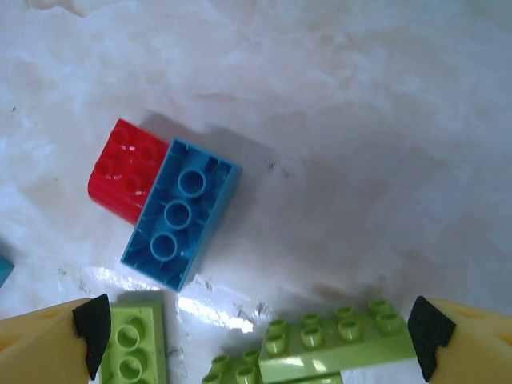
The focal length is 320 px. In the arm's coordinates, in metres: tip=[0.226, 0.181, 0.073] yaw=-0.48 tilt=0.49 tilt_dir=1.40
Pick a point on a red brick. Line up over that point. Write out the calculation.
Red brick: pixel (120, 170)
Spot straight below the gripper: (278, 267)
Error right in the image ≈ -0.073 m
Error up in the image ≈ 0.049 m
Image right, in the arm's axes = (cos(yaw), sin(yaw)) = (cos(-0.48), sin(-0.48)) = (0.887, -0.462)
Image up, in the arm's axes = (-sin(yaw), cos(yaw)) = (0.462, 0.887)
Move = error right · image right + error up · image up = -0.073 · (0.887, -0.462) + 0.049 · (0.462, 0.887) = (-0.042, 0.077) m
Target = tip + move = (0.226, 0.181) + (-0.042, 0.077) = (0.184, 0.258) m
Length of the move = √((-0.042)² + 0.077²) = 0.088 m
Lined up before moving (within 0.02 m)? 0.088 ≥ 0.02, so no
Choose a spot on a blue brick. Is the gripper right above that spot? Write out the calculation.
Blue brick: pixel (181, 213)
Spot straight below the gripper: (278, 267)
Error right in the image ≈ -0.044 m
Error up in the image ≈ 0.029 m
Image right, in the arm's axes = (cos(yaw), sin(yaw)) = (cos(-0.48), sin(-0.48)) = (0.887, -0.462)
Image up, in the arm's axes = (-sin(yaw), cos(yaw)) = (0.462, 0.887)
Move = error right · image right + error up · image up = -0.044 · (0.887, -0.462) + 0.029 · (0.462, 0.887) = (-0.026, 0.046) m
Target = tip + move = (0.226, 0.181) + (-0.026, 0.046) = (0.200, 0.227) m
Length of the move = √((-0.026)² + 0.046²) = 0.053 m
Lined up (within 0.02 m)? 0.053 ≥ 0.02, so no
